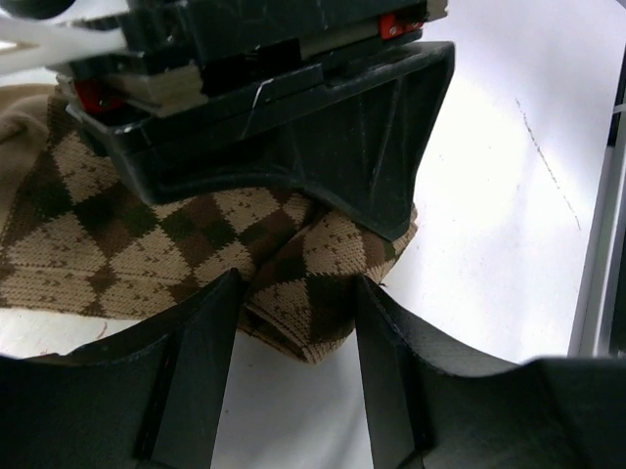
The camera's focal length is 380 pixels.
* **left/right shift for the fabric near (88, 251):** 7.8 centimetres left
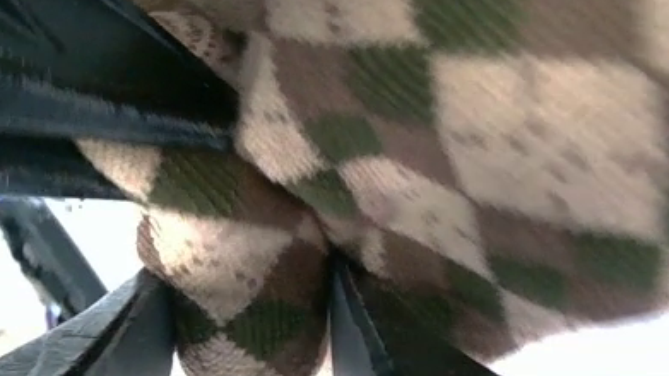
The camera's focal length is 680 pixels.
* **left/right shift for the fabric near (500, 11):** 3.0 centimetres right
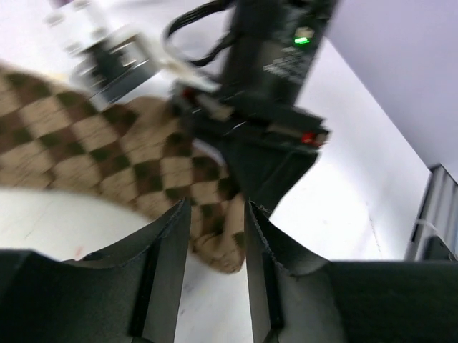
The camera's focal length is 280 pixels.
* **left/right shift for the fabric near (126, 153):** 7.5 centimetres left
